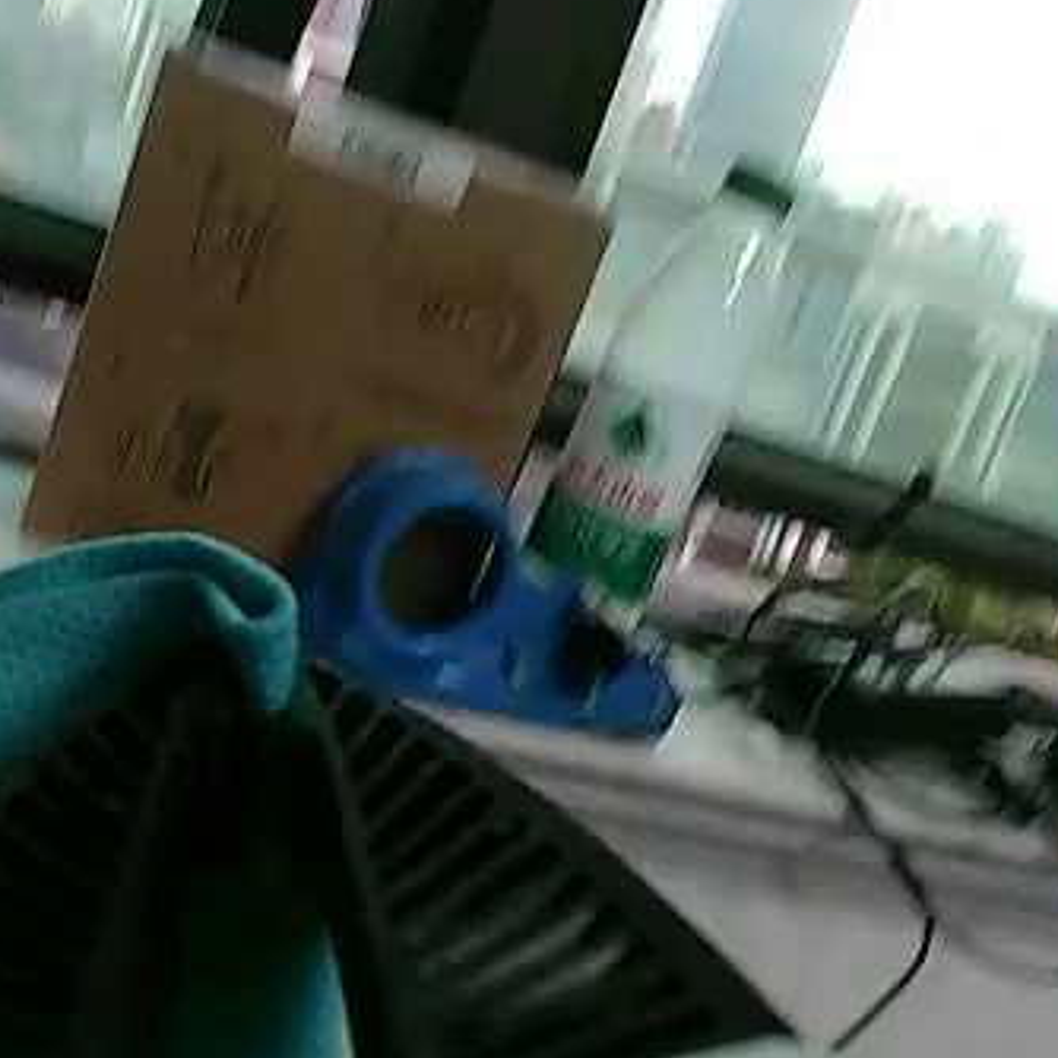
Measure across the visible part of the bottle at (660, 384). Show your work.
Actual span ~ 5.9 cm
Endpoints: (604, 361), (729, 414)
Span in the image = sqrt((729 - 604)**2 + (414 - 361)**2) = 136 px
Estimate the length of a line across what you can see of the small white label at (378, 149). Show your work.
Actual span ~ 6.9 cm
Endpoints: (296, 117), (467, 184)
Span in the image = sqrt((467 - 296)**2 + (184 - 117)**2) = 184 px
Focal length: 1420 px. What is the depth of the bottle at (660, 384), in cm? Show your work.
Depth = focal length * actual span / span in the image = 1420 * 5.9 / 136 = 61.6 cm
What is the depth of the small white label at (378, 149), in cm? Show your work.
Depth = focal length * actual span / span in the image = 1420 * 6.9 / 184 = 53.2 cm
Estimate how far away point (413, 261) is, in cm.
54.9
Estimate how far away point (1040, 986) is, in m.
0.610
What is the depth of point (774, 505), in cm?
90.9
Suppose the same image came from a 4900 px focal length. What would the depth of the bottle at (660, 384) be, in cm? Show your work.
Depth = focal length * actual span / span in the image = 4900 * 5.9 / 136 = 212.6 cm
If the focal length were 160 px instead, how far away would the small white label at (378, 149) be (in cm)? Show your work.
Depth = focal length * actual span / span in the image = 160 * 6.9 / 184 = 6.0 cm
